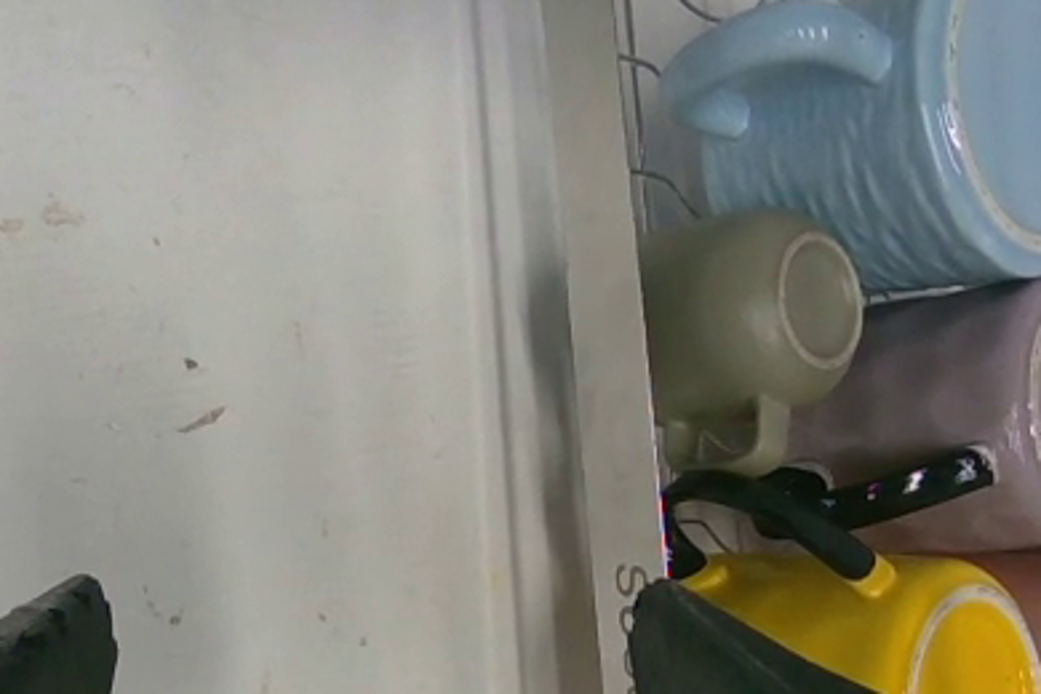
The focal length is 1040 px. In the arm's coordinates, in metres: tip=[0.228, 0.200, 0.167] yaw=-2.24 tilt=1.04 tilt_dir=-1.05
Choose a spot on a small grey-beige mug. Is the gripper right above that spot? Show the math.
Small grey-beige mug: pixel (756, 310)
Going straight down, the gripper lands at: (74, 562)
Offset right in the picture ≈ 0.159 m
Offset up in the picture ≈ 0.070 m
Picture right, in the arm's axes = (cos(yaw), sin(yaw)) = (cos(-2.24), sin(-2.24)) = (-0.620, -0.784)
Picture up, in the arm's axes = (-sin(yaw), cos(yaw)) = (0.784, -0.620)
Move = offset right × picture right + offset up × picture up = 0.159 × (-0.620, -0.784) + 0.070 × (0.784, -0.620) = (-0.044, -0.168) m
Target = tip + move = (0.228, 0.200) + (-0.044, -0.168) = (0.184, 0.032) m
Distance to move = √((-0.044)² + (-0.168)²) = 0.174 m
Lined up (within 0.02 m)? 0.174 ≥ 0.02, so no
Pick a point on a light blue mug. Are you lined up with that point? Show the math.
Light blue mug: pixel (922, 116)
Going straight down, the gripper lands at: (74, 562)
Offset right in the picture ≈ 0.189 m
Offset up in the picture ≈ 0.122 m
Picture right, in the arm's axes = (cos(yaw), sin(yaw)) = (cos(-2.24), sin(-2.24)) = (-0.620, -0.784)
Picture up, in the arm's axes = (-sin(yaw), cos(yaw)) = (0.784, -0.620)
Move = offset right × picture right + offset up × picture up = 0.189 × (-0.620, -0.784) + 0.122 × (0.784, -0.620) = (-0.022, -0.224) m
Target = tip + move = (0.228, 0.200) + (-0.022, -0.224) = (0.206, -0.024) m
Distance to move = √((-0.022)² + (-0.224)²) = 0.225 m
Lined up (within 0.02 m)? 0.225 ≥ 0.02, so no
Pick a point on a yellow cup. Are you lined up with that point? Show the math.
Yellow cup: pixel (927, 631)
Going straight down, the gripper lands at: (74, 562)
Offset right in the picture ≈ 0.175 m
Offset up in the picture ≈ -0.015 m
Picture right, in the arm's axes = (cos(yaw), sin(yaw)) = (cos(-2.24), sin(-2.24)) = (-0.620, -0.784)
Picture up, in the arm's axes = (-sin(yaw), cos(yaw)) = (0.784, -0.620)
Move = offset right × picture right + offset up × picture up = 0.175 × (-0.620, -0.784) + (-0.015) × (0.784, -0.620) = (-0.120, -0.128) m
Target = tip + move = (0.228, 0.200) + (-0.120, -0.128) = (0.108, 0.072) m
Distance to move = √((-0.120)² + (-0.128)²) = 0.175 m
Lined up (within 0.02 m)? 0.175 ≥ 0.02, so no
